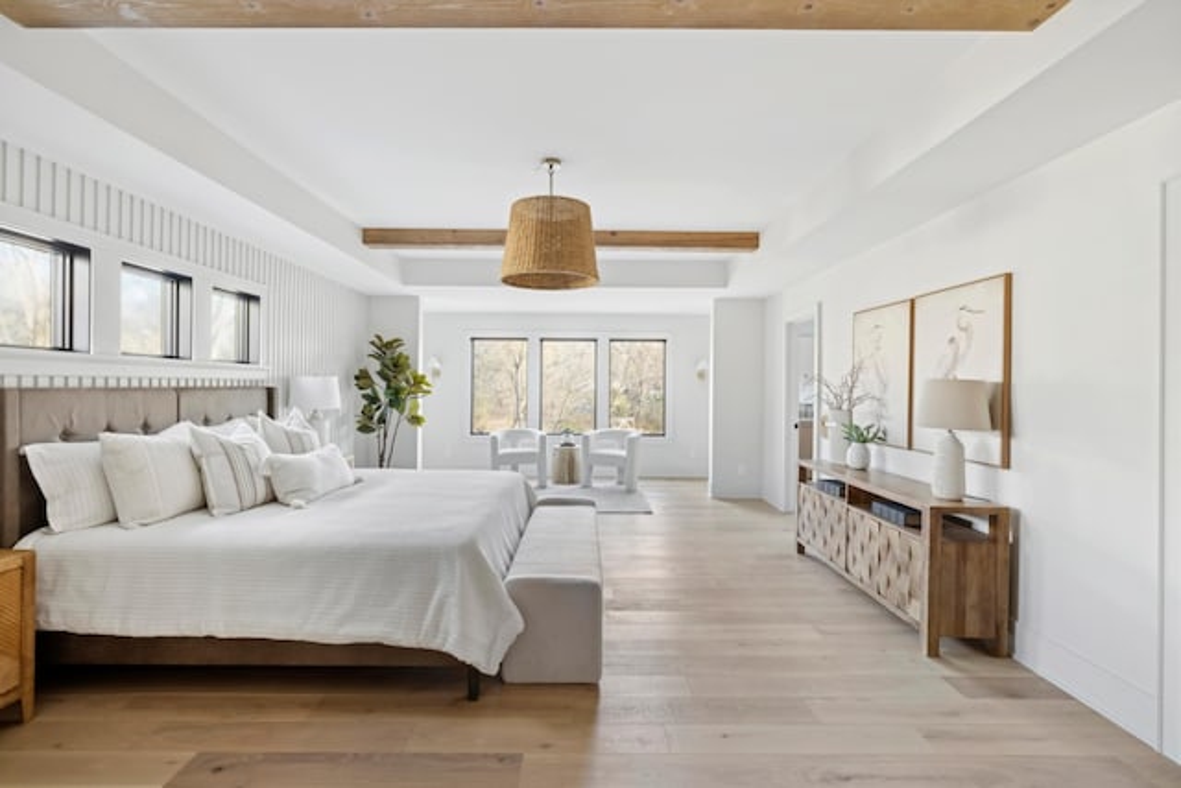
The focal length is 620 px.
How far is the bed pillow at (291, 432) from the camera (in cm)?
403.1
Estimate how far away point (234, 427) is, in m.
3.909
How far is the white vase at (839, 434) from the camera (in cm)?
457.8
